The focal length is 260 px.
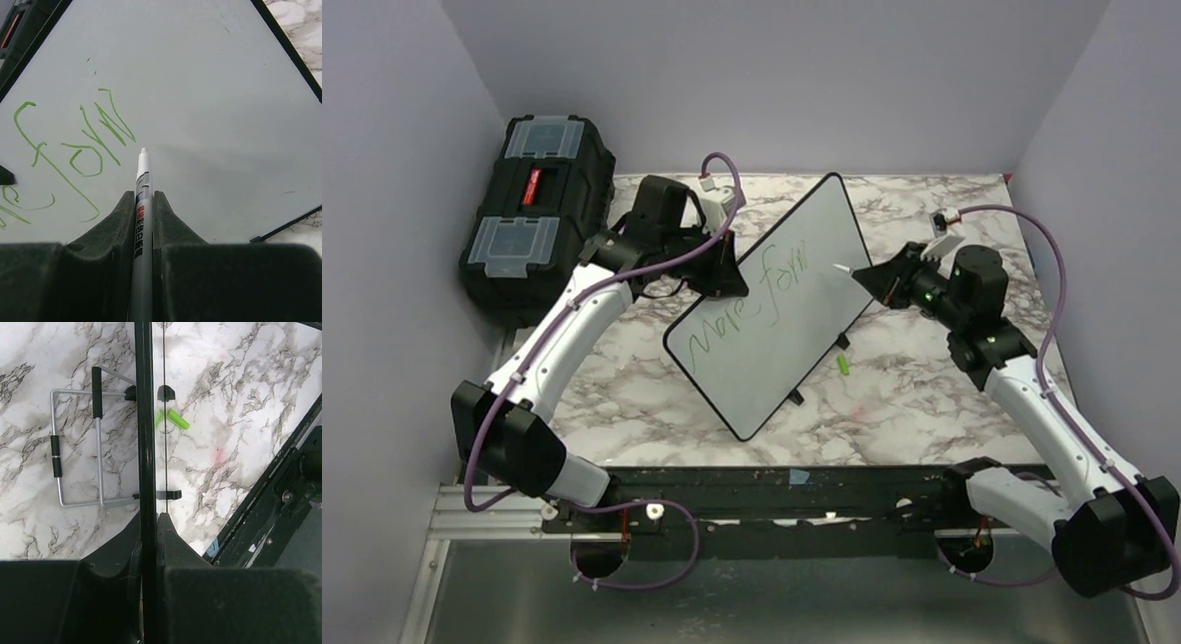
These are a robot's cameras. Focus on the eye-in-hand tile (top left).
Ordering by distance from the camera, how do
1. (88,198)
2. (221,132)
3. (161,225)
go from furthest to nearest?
1. (88,198)
2. (221,132)
3. (161,225)

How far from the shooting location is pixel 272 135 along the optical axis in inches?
9.31

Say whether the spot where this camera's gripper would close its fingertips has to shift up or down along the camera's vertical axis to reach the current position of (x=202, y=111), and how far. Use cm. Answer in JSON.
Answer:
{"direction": "up", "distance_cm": 6.3}

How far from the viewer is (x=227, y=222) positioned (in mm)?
299

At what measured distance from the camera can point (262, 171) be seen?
0.260 metres

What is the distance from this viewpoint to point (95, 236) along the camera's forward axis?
0.273ft

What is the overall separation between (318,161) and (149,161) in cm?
17.8

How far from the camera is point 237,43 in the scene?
0.642 ft

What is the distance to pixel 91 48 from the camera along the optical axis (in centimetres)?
19.9

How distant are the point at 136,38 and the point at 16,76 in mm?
103

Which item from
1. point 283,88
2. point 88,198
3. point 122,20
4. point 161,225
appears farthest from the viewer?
point 88,198

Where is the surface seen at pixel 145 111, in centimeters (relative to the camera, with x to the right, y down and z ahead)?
(-1.4, -4.3, 22.5)

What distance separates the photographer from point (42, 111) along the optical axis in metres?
0.226

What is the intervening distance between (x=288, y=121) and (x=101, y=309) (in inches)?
8.86

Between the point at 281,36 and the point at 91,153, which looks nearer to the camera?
the point at 281,36

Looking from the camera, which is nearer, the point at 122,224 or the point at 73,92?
the point at 122,224

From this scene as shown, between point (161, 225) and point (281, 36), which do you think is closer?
point (161, 225)

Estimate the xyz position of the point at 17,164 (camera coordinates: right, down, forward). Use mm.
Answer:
(-141, 3, 255)

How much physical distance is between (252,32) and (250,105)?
56 millimetres

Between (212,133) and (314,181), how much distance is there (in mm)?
123

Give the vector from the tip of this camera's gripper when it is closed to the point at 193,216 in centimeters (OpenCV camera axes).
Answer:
(4.3, 4.1, 14.5)

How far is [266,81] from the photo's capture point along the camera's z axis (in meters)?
0.209

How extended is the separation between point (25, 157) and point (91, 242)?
20.8 centimetres

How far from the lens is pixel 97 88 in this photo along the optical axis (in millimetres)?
216

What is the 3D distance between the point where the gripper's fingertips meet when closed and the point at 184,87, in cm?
10.7

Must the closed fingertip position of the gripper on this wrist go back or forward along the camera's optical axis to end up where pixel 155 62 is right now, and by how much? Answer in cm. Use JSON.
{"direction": "forward", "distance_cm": 5.5}

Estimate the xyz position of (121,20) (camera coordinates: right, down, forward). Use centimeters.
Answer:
(-2.8, -10.1, 19.0)
